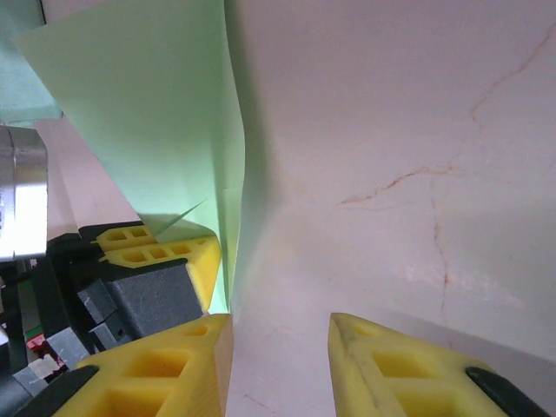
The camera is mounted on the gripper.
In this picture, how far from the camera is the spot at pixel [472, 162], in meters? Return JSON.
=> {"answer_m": 0.092}
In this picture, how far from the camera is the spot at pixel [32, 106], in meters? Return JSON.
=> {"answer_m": 0.427}
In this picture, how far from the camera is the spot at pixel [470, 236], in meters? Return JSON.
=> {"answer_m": 0.098}
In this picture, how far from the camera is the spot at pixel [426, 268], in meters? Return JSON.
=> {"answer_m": 0.111}
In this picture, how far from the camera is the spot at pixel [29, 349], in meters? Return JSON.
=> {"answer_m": 0.120}
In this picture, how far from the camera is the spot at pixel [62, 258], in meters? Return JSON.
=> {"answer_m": 0.159}
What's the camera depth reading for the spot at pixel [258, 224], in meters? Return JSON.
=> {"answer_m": 0.177}
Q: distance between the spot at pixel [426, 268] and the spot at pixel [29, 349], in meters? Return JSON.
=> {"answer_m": 0.140}
